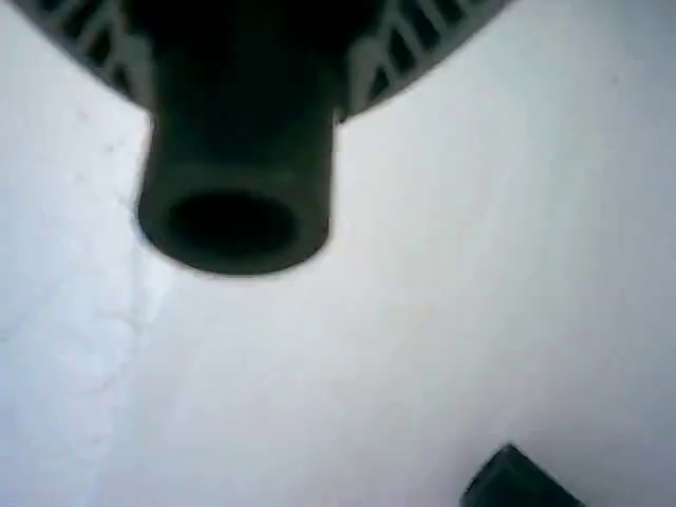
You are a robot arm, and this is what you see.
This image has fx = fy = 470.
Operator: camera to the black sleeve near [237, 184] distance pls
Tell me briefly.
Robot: Depth: 55 millimetres.
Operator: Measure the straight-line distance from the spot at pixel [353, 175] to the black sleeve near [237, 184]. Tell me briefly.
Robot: Just about 199 millimetres.
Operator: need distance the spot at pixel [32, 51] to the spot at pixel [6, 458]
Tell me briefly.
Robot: Around 220 millimetres, point to point.
